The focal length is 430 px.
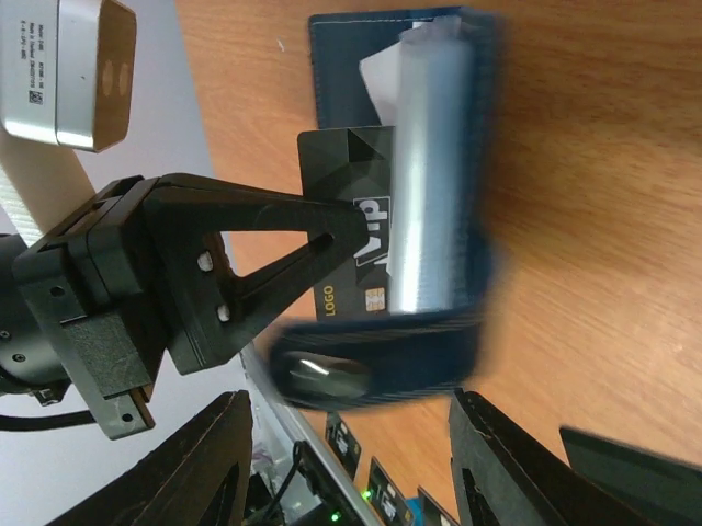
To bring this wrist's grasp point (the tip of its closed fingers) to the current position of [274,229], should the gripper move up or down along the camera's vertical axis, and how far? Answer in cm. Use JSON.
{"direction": "up", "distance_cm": 4.5}

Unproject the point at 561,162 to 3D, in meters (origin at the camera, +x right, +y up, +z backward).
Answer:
(0.062, 0.028, -0.124)

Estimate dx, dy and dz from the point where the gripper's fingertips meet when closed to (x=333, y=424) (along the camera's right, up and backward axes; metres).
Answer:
(-0.014, -0.122, -0.312)

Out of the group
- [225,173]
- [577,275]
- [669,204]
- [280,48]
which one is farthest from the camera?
[225,173]

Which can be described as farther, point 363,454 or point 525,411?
point 363,454

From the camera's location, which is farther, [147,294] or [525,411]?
[525,411]

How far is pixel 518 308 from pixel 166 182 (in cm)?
13.8

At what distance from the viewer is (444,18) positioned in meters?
0.133

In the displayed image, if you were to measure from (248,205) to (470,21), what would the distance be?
9.1 centimetres

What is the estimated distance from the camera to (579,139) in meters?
0.117

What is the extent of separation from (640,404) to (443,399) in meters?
0.107

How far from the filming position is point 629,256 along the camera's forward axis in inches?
4.61

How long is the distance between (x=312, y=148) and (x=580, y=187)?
91 millimetres

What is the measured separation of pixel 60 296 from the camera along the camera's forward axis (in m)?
0.114

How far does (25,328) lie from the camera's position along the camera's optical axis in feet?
0.452

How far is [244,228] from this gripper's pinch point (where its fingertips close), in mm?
80

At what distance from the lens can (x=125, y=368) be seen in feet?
0.412

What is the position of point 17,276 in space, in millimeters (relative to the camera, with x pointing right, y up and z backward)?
(-86, -4, -111)

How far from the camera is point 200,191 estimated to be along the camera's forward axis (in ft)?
0.501

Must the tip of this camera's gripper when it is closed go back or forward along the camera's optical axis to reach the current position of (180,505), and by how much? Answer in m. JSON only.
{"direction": "back", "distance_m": 0.034}

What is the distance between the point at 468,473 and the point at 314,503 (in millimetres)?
487

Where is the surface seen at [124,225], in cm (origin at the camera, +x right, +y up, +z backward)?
(-6.4, 1.0, -12.2)

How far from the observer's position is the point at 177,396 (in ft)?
2.164

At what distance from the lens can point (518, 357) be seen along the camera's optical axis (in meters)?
0.167

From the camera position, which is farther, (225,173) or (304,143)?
(225,173)

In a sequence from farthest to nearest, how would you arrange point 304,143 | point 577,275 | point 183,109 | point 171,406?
1. point 171,406
2. point 183,109
3. point 304,143
4. point 577,275
